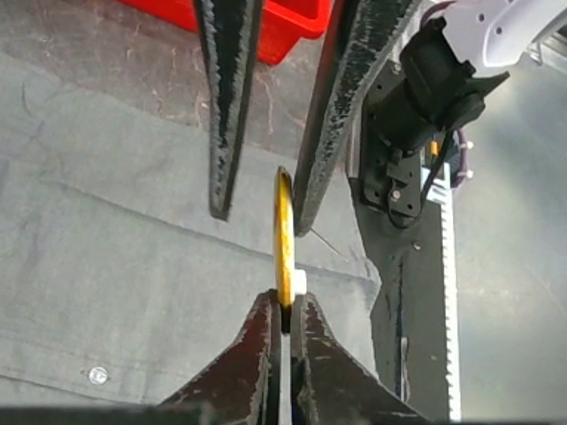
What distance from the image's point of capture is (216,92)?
0.13 metres

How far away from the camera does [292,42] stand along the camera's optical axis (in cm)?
55.3

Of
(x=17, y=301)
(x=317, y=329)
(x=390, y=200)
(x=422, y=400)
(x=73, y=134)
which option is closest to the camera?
(x=317, y=329)

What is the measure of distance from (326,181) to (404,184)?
465 mm

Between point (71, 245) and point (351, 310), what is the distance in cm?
23.4

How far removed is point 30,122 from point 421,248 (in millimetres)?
371

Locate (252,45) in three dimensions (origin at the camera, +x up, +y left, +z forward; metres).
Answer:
(0.034, 0.006, 0.121)

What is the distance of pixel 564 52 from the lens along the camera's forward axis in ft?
2.95

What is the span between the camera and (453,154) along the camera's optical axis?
662mm

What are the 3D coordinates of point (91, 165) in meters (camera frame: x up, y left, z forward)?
(0.036, 0.149, 0.453)

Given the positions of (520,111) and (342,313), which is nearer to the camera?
(342,313)

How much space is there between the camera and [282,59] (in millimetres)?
585

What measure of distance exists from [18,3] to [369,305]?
39.4 centimetres

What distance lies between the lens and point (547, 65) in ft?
2.81

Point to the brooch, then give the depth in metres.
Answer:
(284, 233), 0.134 metres

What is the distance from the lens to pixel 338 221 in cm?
54.3

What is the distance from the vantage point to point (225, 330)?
44.5 centimetres
